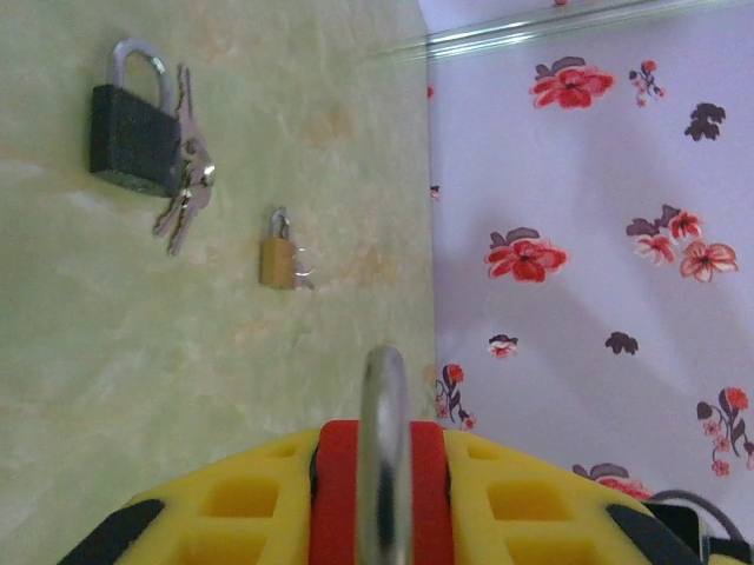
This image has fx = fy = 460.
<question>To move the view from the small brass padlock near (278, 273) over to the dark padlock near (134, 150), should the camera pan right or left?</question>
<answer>left</answer>
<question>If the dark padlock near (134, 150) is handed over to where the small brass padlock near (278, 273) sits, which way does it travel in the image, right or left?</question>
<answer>right</answer>
